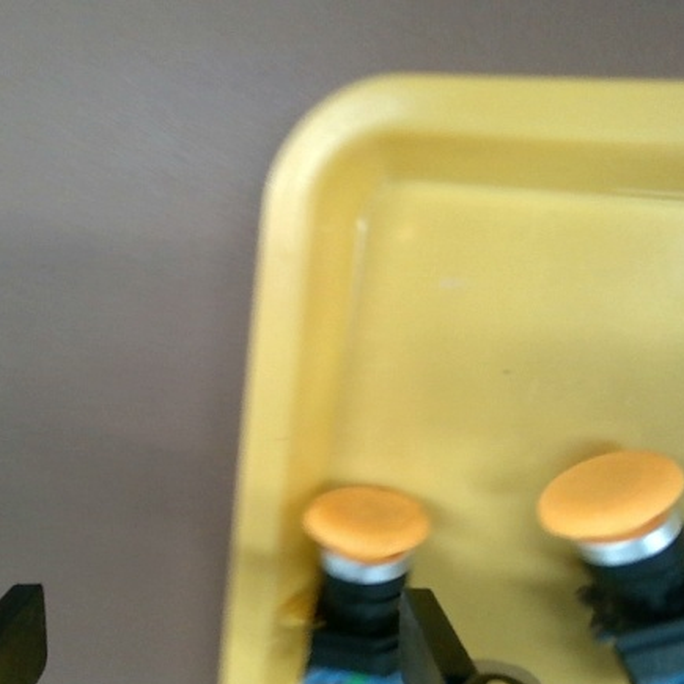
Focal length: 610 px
Operator: Where does the yellow button at (615, 496) lie vertically with respect to the gripper's line of approach, according to the wrist camera?
Robot: Up 2.7 cm
Operator: What is the remaining forward travel for the fingers to reach the yellow tray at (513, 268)?
Robot: 3.1 cm
Operator: In the wrist cam view, is the yellow tray up or down from where the gripper points, and by how much?
Robot: Up 9.1 cm
Operator: How far to the left or right of where the gripper is pointing is the yellow button at (615, 496)?
Robot: Right 10.6 cm
